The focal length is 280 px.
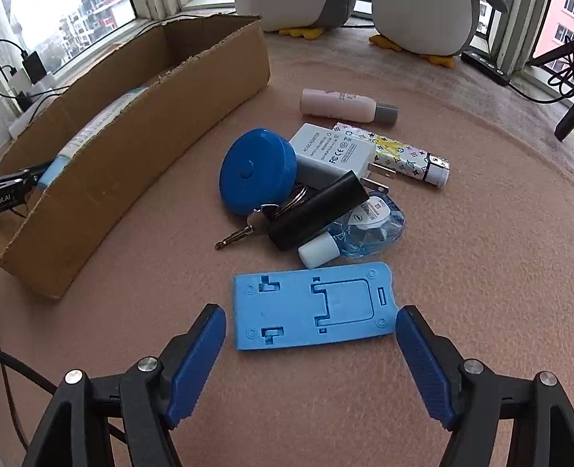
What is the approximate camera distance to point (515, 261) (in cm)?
12.5

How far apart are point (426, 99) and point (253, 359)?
0.236 meters

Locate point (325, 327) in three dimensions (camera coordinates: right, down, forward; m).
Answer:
(0.017, 0.042, 0.120)

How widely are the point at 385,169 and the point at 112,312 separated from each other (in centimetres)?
18.2

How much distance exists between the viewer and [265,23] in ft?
0.974

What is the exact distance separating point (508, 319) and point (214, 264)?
0.537 feet

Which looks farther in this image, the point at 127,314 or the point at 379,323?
the point at 127,314

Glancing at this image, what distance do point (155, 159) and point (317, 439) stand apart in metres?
0.188

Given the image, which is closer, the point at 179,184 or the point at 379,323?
the point at 379,323

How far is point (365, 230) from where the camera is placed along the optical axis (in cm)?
13.1

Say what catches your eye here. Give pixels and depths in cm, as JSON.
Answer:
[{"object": "flat blue plastic stand", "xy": [315, 310], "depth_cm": 12.4}]

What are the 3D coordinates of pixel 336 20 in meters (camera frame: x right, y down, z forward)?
(0.055, -0.267, 0.273)

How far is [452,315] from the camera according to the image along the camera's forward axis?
0.388 feet

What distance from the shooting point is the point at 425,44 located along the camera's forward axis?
22.8 cm

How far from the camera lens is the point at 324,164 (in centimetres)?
14.5

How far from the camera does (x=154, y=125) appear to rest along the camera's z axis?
0.507 ft

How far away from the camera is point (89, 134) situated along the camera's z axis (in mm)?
179

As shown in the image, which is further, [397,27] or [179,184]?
[397,27]
